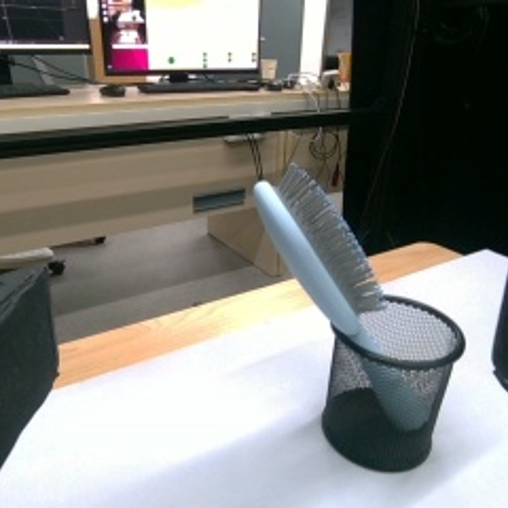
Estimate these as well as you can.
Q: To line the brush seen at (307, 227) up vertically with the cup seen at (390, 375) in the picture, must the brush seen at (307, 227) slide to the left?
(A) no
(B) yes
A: A
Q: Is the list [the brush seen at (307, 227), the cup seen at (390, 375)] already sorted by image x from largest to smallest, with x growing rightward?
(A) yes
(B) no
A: B
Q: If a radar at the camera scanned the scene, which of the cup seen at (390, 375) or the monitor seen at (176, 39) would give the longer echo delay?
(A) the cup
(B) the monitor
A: B
